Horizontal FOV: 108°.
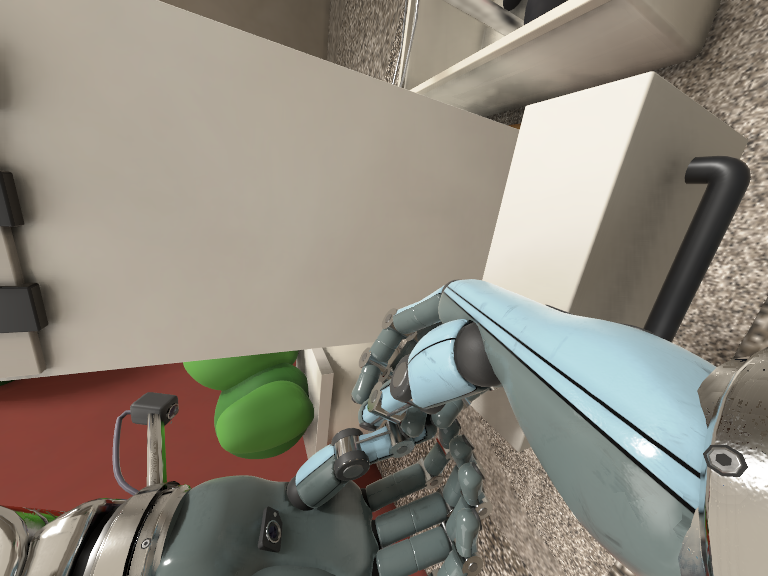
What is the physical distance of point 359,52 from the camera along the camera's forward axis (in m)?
1.542

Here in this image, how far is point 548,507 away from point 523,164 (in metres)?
0.713

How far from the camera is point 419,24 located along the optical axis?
0.649m

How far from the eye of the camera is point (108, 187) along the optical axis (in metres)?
0.293

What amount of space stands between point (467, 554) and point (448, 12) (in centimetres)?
96.8

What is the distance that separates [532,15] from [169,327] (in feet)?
2.792

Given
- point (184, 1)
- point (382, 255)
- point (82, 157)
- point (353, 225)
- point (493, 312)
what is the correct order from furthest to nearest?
point (184, 1), point (382, 255), point (353, 225), point (82, 157), point (493, 312)

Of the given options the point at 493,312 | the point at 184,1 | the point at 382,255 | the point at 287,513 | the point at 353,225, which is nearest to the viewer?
the point at 493,312

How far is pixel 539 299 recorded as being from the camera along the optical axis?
0.667ft

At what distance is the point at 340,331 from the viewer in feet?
1.540

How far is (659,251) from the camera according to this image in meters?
0.212

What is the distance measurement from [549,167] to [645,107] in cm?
5.3

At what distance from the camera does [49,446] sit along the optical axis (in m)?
1.251

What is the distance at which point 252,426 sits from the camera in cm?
82.4

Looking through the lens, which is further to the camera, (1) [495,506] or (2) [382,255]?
(1) [495,506]

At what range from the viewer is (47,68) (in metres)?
0.251

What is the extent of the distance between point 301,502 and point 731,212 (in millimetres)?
316

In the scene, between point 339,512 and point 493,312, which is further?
point 339,512

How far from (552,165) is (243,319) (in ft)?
1.308

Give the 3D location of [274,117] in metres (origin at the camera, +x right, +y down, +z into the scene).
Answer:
(-0.132, -0.206, 0.335)

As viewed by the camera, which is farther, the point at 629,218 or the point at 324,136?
the point at 324,136

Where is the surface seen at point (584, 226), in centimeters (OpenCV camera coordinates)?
(12.7, -3.9, 17.6)

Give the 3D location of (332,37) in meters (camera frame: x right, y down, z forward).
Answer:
(-0.374, -1.817, 2.012)
